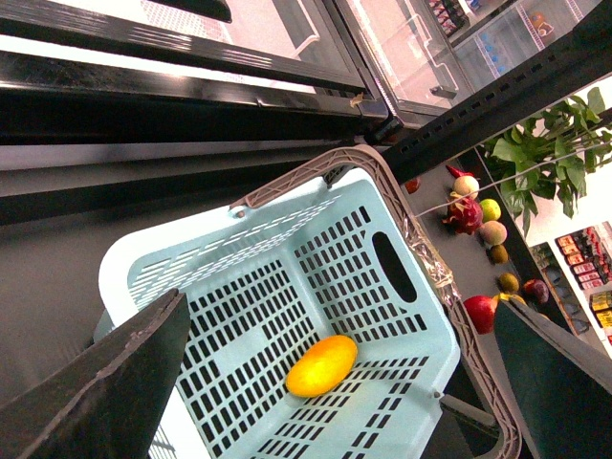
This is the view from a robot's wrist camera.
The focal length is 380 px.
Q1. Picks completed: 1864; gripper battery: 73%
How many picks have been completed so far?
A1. 1864 picks have been completed.

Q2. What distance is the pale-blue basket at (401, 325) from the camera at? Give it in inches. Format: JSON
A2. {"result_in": 21.6}

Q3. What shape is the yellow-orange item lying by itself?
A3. It is a smooth, rounded oval.

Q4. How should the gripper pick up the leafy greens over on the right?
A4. Grip them lightly near the stems so the leaves don't get crushed or torn.

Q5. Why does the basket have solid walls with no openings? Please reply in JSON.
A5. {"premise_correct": false, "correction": "The basket's walls are not solid; they have many slots and a larger handle opening."}

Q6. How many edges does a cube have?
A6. Twelve edges

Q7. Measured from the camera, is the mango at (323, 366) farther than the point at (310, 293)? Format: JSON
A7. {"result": false}

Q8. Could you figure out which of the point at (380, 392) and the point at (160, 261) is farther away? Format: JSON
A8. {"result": "point at (380, 392)"}

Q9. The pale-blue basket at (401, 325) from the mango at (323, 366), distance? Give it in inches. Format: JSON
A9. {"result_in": 5.0}

